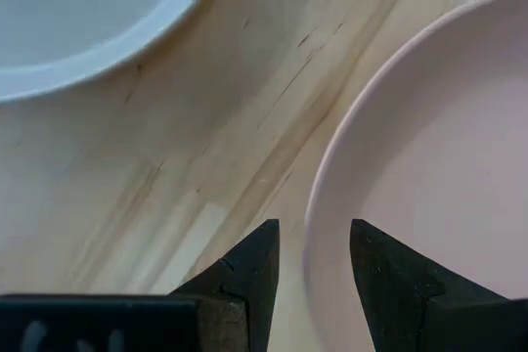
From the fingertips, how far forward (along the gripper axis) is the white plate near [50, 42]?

About 20 millimetres

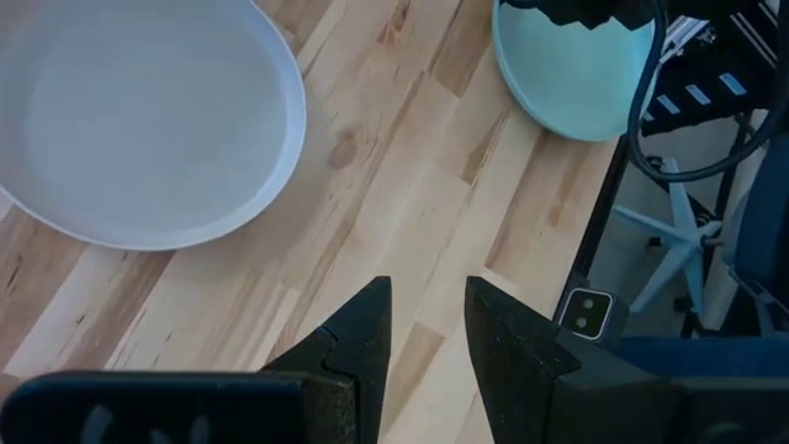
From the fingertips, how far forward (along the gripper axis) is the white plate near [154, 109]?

About 176 millimetres

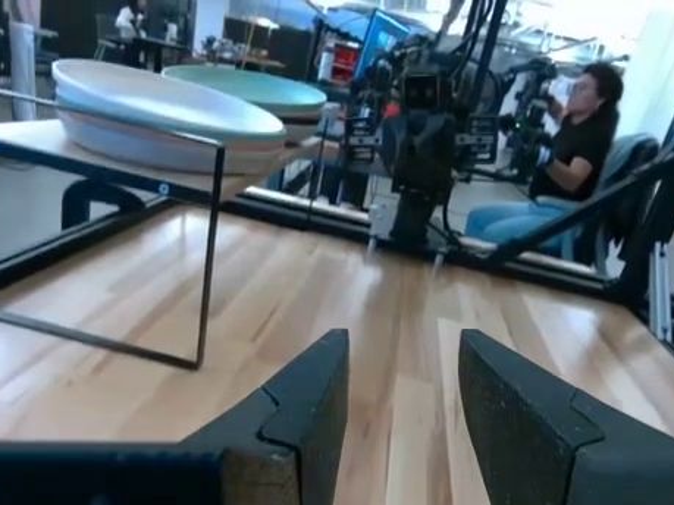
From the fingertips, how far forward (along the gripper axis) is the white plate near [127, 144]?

About 246 millimetres

